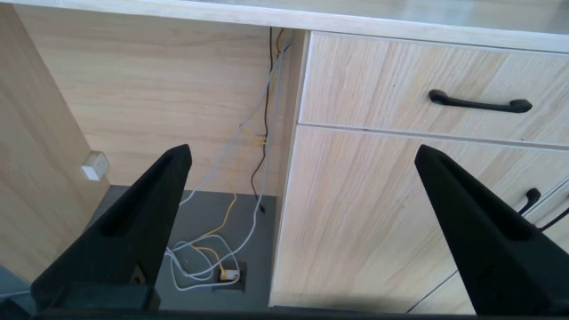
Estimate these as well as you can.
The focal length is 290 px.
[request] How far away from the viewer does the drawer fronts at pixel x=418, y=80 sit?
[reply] The depth is 0.35 m.
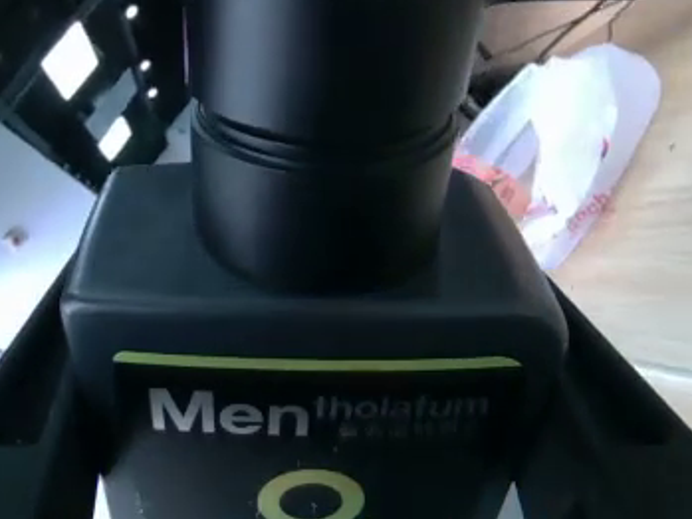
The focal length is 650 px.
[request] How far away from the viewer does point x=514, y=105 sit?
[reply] The depth is 0.72 m.
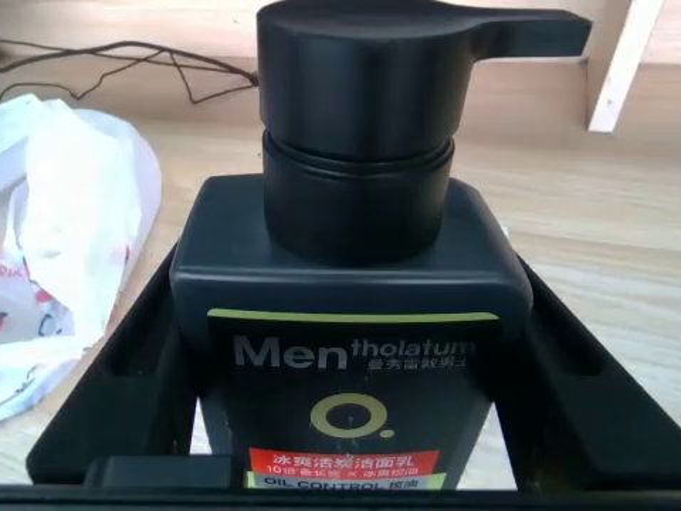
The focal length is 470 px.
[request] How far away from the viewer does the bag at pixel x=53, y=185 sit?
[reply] The depth is 0.35 m.
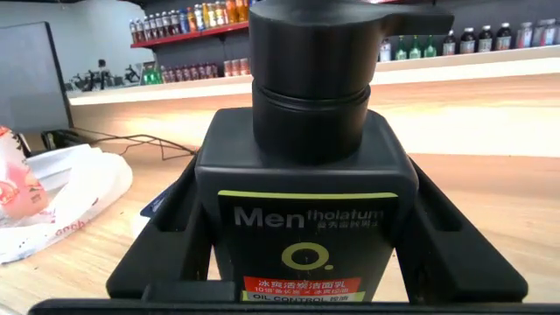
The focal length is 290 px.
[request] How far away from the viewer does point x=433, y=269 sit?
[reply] The depth is 0.08 m.
